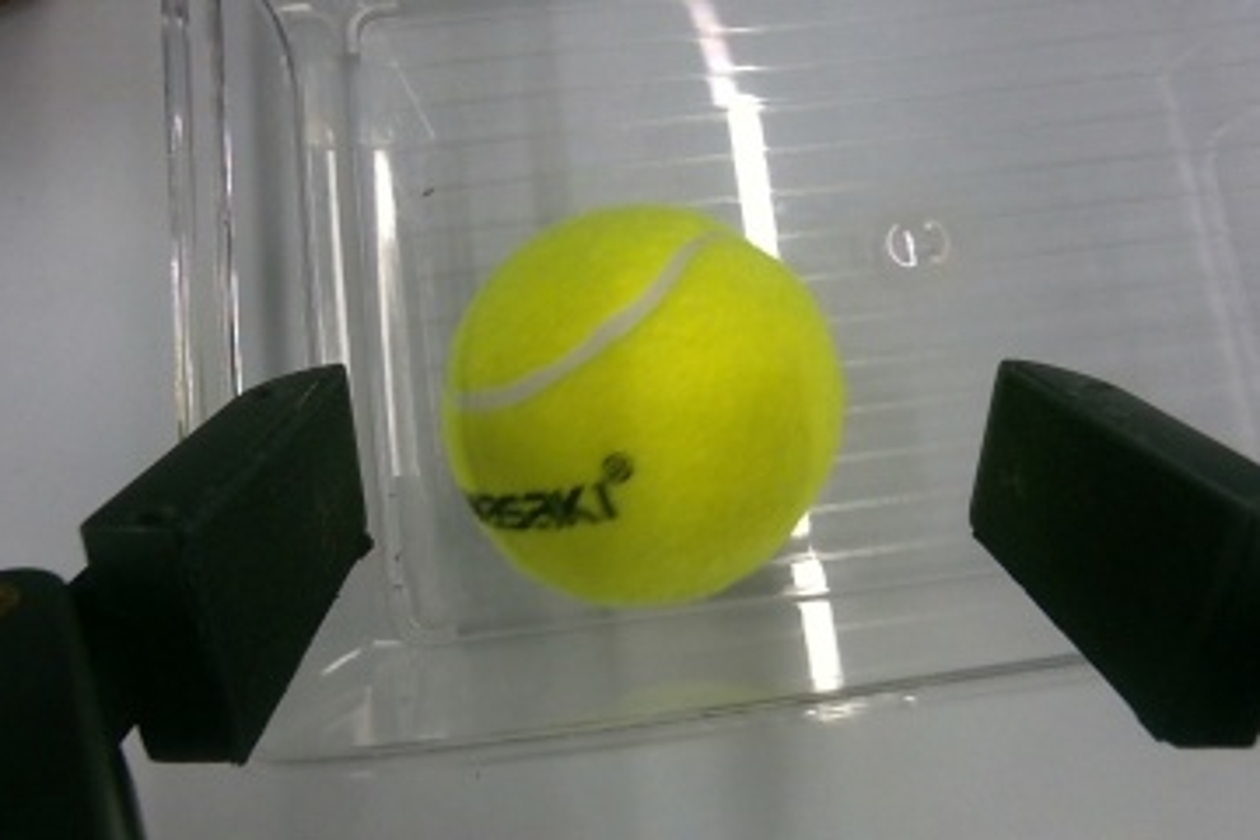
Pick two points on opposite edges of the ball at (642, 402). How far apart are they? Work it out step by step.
Actual span: about 5.6 cm
Endpoints: (530, 571), (749, 242)
Apparent span = sqrt((749 - 530)^2 + (571 - 242)^2) = 395 px
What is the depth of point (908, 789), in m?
0.164
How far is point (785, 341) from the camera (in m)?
0.099
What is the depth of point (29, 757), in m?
0.048
